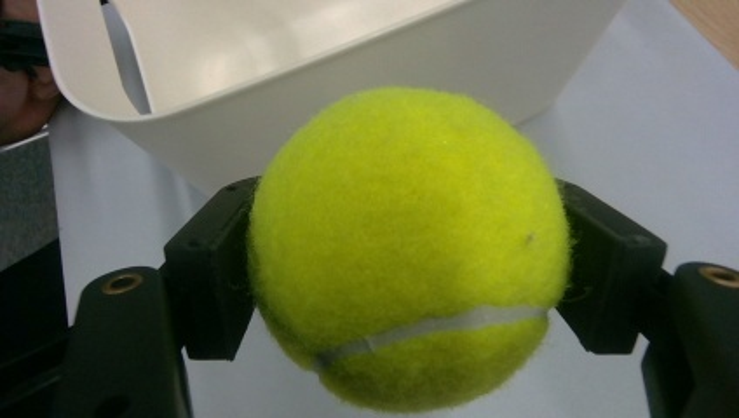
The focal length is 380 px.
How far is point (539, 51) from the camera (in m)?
0.185
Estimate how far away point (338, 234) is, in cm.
6.5
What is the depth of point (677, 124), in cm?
26.2
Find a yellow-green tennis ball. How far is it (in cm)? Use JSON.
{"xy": [408, 242], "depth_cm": 6.4}
